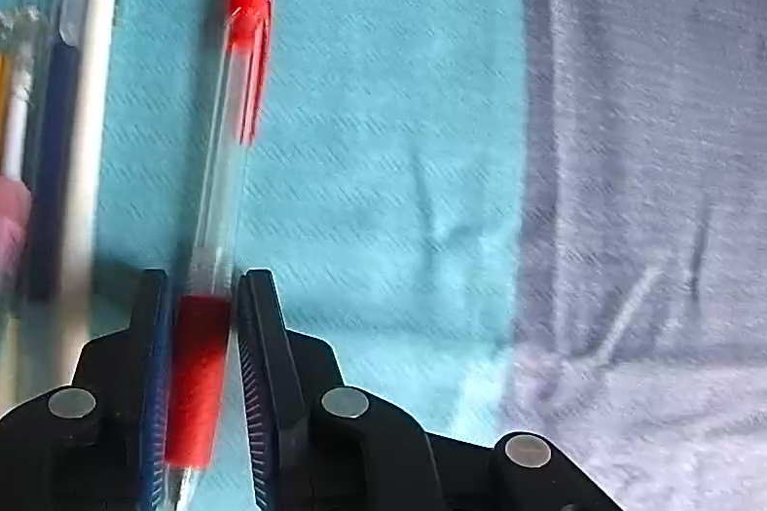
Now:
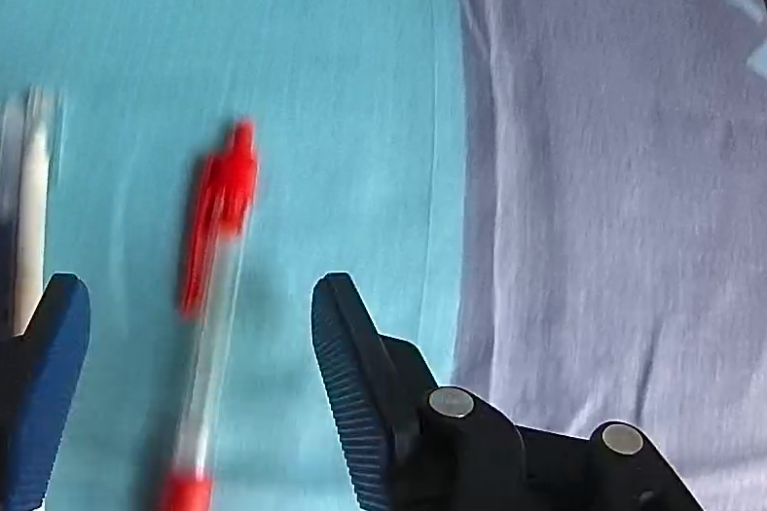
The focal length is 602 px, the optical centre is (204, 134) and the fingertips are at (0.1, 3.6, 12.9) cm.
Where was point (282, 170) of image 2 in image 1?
[351, 21]
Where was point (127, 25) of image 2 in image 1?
out of view
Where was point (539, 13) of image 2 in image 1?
out of view
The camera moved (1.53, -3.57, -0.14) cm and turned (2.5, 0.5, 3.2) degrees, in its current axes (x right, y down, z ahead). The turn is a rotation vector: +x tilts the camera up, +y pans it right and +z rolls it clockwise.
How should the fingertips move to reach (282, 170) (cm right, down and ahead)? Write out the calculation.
Same point in image 1: (351, 21)
Lens distortion: small
Corrected for the turn = (351, 21) rotated by (-2.5, -0.5, -3.2) degrees = (339, 40)
Shift in y = 40 − 170 = -130 px
Pixels from centre = 40 − 134 = -94 px
Depth = (focal length × move down − pixels from centre × move ahead) ÷ shift = (602 × (-3.57) − (-94) × (-0.14)) ÷ (-130) = (-2149.14 − 13.16) ÷ (-130) = -2162.3 ÷ (-130) = 16.6 cm
Right of the camera = (x − centre x) × depth ÷ focal length = (282 − 204) × 16.6 ÷ 602 = 2.2 cm
Down from the camera = (y − centre y) × depth ÷ focal length = (170 − 134) × 16.6 ÷ 602 = 1.0 cm
Offset = (right, down, depth) − fingertips = (2.2, 1.0, 16.6) − (0.1, 3.6, 12.9) = (2.1, -2.6, 3.7) cm
Is that point where the fingertips would close? no
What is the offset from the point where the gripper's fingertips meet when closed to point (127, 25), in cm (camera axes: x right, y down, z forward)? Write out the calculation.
Same point in image 1: out of view, so can't triangulate
Depth by eye ≈ 18.4 cm
Right of the camera = (x − centre x) × depth ÷ focal length = (127 − 204) × 18.4 ÷ 602 = -2.4 cm
Down from the camera = (y − centre y) × depth ÷ focal length = (25 − 134) × 18.4 ÷ 602 = -3.3 cm
Offset = (right, down, depth) − fingertips = (-2.4, -3.3, 18.4) − (0.1, 3.6, 12.9) = (-2.5, -6.9, 5.5) cm
Is that point where the fingertips would close? no
